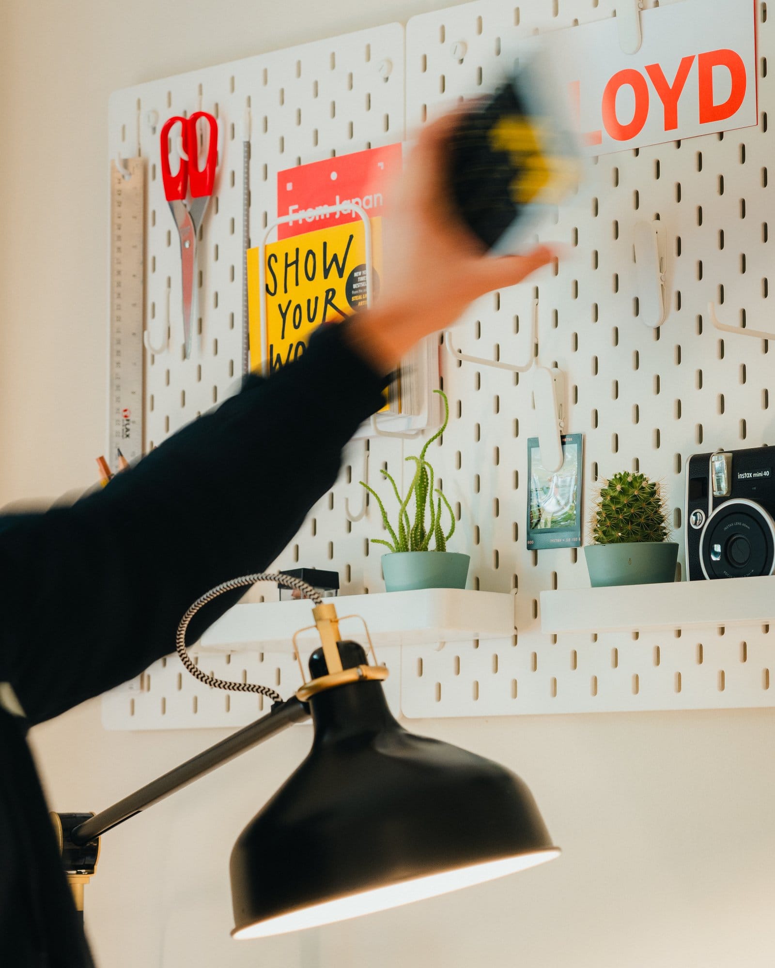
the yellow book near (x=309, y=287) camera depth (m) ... 1.40
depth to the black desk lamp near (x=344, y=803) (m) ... 0.89
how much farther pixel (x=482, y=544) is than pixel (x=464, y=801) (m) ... 0.45
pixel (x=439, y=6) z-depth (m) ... 1.42
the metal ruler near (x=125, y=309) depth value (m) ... 1.52
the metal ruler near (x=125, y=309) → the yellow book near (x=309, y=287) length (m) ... 0.21
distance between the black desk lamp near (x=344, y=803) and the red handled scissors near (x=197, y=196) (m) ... 0.74
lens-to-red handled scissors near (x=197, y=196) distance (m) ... 1.49
